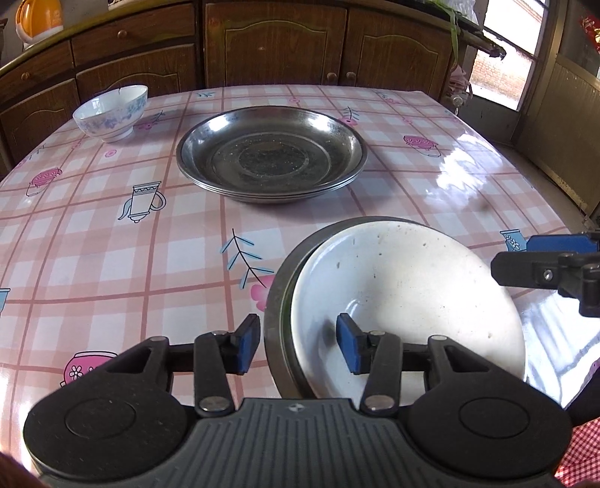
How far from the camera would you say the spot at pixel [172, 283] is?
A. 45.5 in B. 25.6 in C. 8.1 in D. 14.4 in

C. 8.1 in

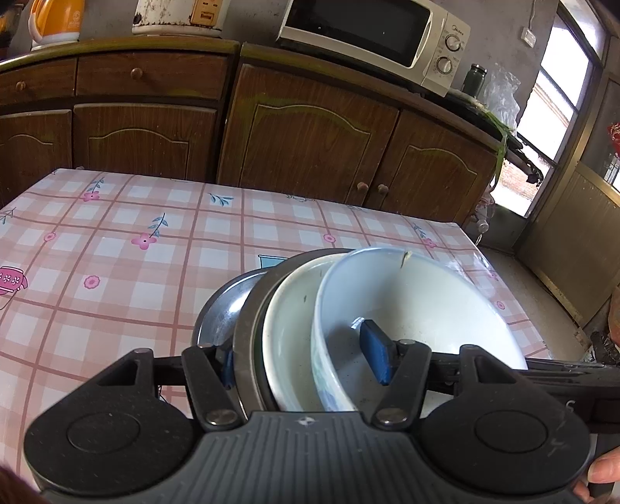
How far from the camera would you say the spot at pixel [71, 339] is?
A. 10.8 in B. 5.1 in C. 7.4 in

C. 7.4 in

